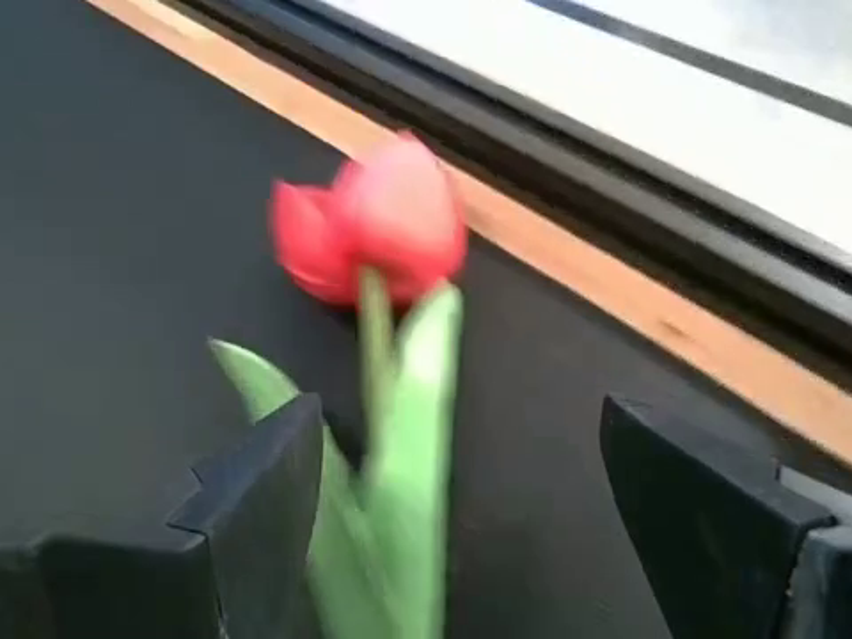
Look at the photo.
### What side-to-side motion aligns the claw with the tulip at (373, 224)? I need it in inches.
0.9 inches to the left, more or less.

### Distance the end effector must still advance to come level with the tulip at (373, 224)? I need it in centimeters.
The tulip at (373, 224): 4.5 centimeters.

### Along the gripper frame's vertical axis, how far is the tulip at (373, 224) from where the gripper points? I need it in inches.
Move 1.1 inches up.

